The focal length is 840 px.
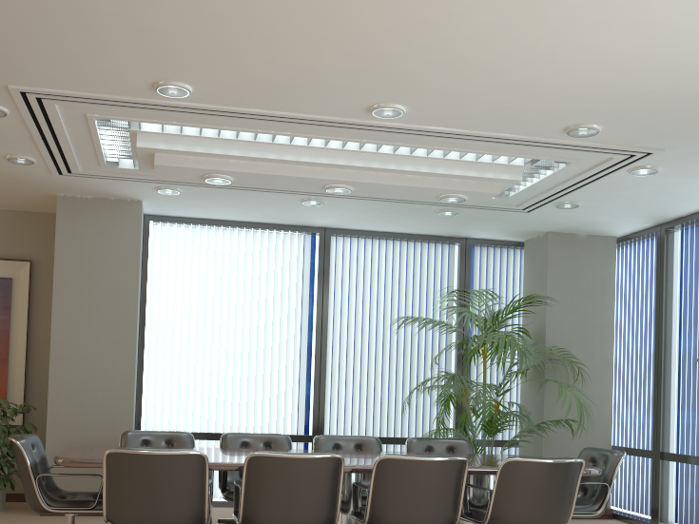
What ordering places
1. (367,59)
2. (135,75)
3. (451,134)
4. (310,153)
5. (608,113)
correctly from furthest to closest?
(310,153) → (451,134) → (608,113) → (135,75) → (367,59)

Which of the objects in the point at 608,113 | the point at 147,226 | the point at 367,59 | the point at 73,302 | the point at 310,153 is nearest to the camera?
the point at 367,59

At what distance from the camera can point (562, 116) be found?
18.1 feet

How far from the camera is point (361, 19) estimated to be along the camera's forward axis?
13.8 ft

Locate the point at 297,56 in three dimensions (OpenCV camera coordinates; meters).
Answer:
(-0.28, -1.09, 4.67)

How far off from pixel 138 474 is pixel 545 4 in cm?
343

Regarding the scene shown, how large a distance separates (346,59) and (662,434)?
5419 millimetres

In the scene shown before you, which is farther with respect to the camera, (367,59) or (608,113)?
(608,113)

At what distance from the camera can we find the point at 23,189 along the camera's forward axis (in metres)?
7.88

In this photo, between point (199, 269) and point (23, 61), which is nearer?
point (23, 61)

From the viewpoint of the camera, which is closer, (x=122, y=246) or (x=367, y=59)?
(x=367, y=59)

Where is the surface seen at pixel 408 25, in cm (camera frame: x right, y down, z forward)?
(28, -114, 426)

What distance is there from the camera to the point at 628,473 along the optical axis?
29.3 ft

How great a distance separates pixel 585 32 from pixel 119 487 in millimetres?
3669

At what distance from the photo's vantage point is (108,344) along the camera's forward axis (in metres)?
7.92

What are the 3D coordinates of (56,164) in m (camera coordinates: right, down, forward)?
(-2.40, -0.79, 6.96)

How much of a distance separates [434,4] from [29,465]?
3.96m

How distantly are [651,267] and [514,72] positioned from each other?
189 inches

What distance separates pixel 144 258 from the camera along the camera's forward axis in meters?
8.76

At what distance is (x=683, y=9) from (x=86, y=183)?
17.2 ft

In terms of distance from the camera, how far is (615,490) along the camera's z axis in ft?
29.9

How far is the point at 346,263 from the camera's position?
934 cm

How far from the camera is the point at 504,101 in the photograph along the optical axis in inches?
207
